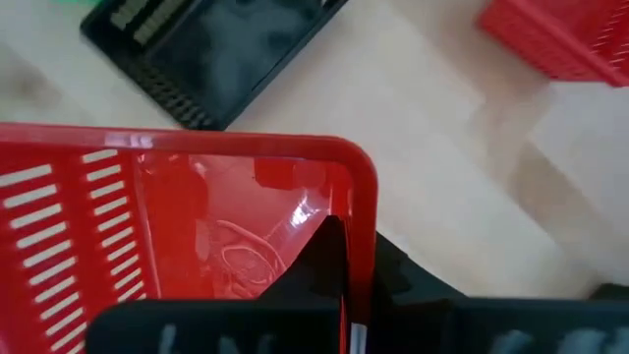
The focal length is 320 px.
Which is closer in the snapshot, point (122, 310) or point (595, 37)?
point (122, 310)

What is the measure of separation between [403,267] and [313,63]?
0.23 m

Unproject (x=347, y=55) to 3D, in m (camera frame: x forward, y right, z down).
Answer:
(0.264, 0.029, -0.100)

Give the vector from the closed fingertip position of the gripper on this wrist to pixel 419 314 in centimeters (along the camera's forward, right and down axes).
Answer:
(-5.9, 0.6, 0.3)

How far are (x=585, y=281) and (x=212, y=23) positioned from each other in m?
0.39

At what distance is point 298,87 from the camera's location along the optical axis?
0.27 meters

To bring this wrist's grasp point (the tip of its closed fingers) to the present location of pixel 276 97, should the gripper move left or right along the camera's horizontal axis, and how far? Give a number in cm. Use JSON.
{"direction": "left", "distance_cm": 4.0}

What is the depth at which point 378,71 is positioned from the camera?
26.5cm

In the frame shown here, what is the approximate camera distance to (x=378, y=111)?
0.879ft

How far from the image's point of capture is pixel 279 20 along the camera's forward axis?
10.54 inches

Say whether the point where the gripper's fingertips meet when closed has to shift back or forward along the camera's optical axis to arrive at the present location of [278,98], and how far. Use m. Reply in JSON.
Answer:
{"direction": "forward", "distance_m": 0.157}

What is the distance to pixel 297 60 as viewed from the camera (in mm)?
264

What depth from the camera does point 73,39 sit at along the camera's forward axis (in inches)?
10.33

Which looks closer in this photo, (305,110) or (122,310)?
(122,310)

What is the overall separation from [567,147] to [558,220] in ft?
0.21

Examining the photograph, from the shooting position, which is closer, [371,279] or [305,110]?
[371,279]

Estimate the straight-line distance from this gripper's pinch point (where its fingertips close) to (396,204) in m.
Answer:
0.17

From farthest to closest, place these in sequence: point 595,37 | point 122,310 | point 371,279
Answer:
point 595,37
point 371,279
point 122,310

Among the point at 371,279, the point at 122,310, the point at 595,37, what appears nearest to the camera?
the point at 122,310

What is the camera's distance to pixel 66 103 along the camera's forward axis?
266 mm

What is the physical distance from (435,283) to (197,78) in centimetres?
25.9

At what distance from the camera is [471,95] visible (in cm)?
26.7

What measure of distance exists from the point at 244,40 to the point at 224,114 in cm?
6.4

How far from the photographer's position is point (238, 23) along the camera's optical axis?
26.7cm

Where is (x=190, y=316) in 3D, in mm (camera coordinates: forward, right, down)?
(35, -14, 15)

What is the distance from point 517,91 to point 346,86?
0.14 meters

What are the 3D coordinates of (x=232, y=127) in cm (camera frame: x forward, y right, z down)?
(26.7, -6.7, -4.1)
